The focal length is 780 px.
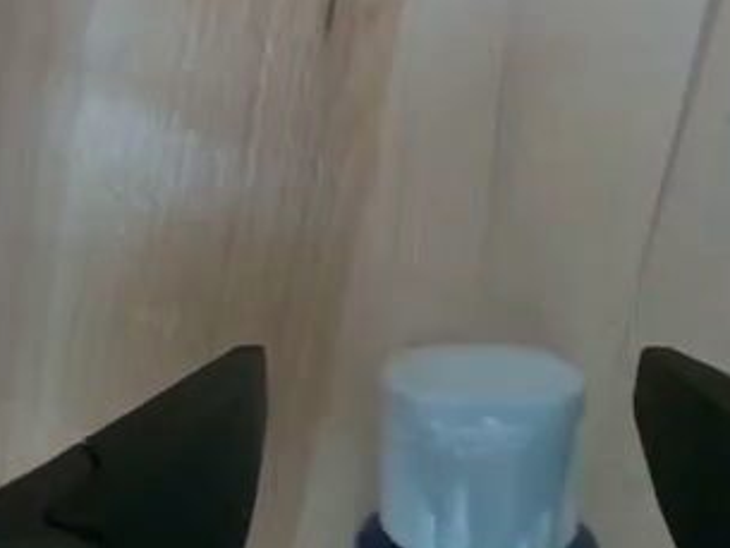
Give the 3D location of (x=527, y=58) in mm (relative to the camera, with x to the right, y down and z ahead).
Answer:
(24, -32, 112)

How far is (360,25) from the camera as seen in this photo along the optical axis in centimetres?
11.2

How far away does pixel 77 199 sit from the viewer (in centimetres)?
11.7

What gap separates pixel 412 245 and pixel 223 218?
29 millimetres

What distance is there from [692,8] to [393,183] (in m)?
0.051

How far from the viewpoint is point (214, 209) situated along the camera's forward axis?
117 millimetres

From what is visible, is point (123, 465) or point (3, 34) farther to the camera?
point (3, 34)

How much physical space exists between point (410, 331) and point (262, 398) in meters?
0.029

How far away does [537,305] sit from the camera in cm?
11.9

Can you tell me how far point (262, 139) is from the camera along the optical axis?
115 millimetres

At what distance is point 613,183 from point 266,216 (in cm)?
5.3

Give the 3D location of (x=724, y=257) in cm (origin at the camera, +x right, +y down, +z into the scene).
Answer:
(5.5, -0.3, 11.7)

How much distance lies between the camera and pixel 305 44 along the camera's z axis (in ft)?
0.369

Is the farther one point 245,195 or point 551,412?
point 245,195

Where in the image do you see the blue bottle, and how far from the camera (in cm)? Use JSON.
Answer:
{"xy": [472, 496], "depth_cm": 9.2}

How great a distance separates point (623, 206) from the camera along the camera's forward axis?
0.116 m

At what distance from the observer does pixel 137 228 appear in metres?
0.118
